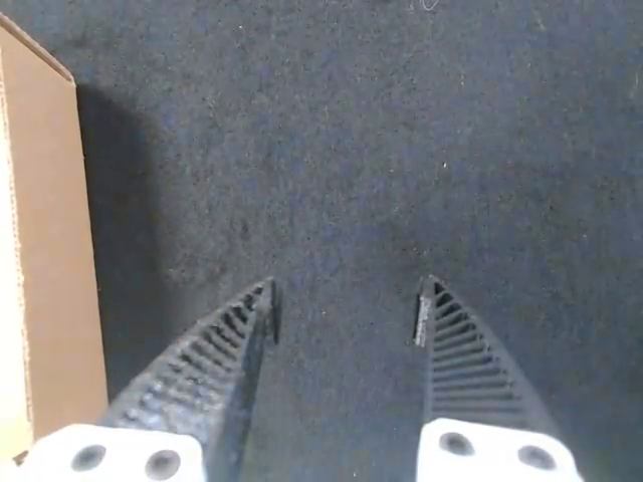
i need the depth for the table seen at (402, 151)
Roughly 0.192 m.
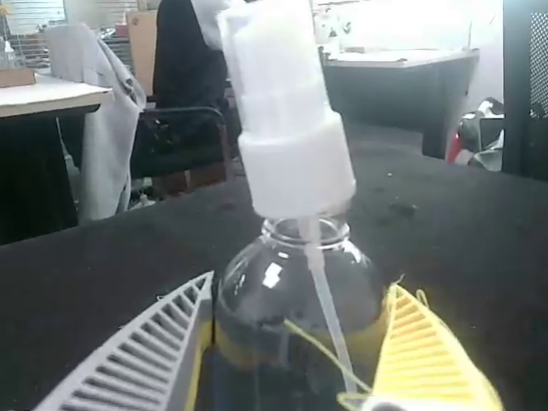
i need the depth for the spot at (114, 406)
Roughly 0.083 m.
